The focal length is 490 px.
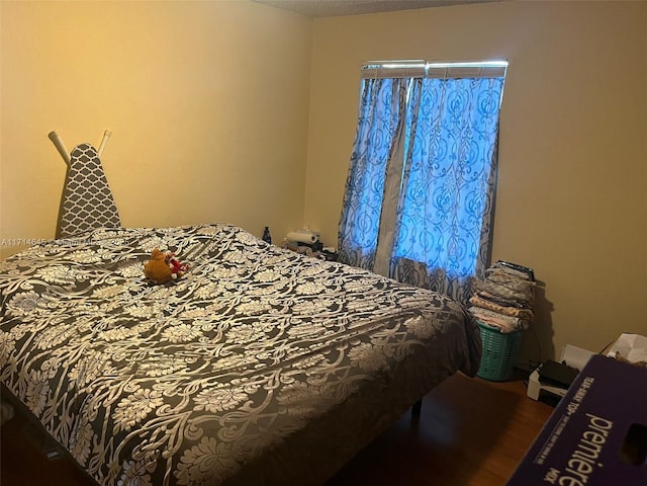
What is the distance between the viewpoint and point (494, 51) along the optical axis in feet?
10.5

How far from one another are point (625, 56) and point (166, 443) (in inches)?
119

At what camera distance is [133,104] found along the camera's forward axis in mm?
2988

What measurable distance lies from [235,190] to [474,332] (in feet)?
6.75

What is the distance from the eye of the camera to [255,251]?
322 centimetres

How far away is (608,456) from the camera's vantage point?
82 cm

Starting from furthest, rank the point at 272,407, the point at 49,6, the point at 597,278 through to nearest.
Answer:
1. the point at 597,278
2. the point at 49,6
3. the point at 272,407

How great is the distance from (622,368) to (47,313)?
2.12m

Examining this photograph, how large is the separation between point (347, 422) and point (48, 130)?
2.16m

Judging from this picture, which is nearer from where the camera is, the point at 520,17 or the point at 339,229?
the point at 520,17

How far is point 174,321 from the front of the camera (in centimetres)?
217

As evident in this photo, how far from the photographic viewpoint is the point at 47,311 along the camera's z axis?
214 centimetres

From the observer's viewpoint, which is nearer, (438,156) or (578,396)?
(578,396)

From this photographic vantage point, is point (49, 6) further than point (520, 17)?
No

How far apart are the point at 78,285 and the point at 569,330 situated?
9.43ft

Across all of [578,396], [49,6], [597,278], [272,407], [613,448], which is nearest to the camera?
[613,448]

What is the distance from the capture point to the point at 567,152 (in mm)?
3025

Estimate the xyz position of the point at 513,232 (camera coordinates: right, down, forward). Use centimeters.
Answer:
(127, -7, 329)

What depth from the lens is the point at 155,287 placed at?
8.36ft

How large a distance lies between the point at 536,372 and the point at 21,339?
2.69 meters

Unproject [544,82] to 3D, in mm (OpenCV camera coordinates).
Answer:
(1369, -993, 3057)

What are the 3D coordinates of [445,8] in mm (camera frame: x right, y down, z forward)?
(834, -1602, 3375)

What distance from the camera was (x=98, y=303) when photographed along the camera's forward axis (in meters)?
2.29
